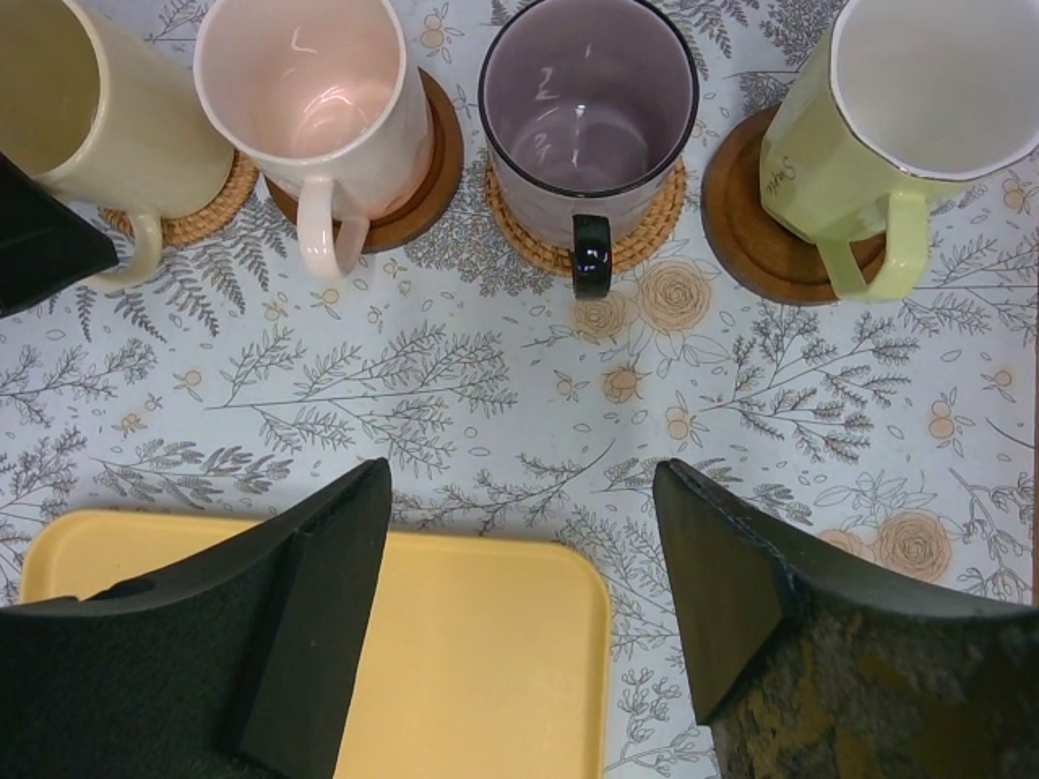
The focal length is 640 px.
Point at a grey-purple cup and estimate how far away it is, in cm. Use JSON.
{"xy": [590, 90], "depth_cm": 31.6}
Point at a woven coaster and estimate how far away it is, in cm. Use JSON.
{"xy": [640, 244], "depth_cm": 33.8}
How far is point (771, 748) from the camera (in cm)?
8.1
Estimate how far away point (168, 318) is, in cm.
34.8
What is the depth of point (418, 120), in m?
0.285
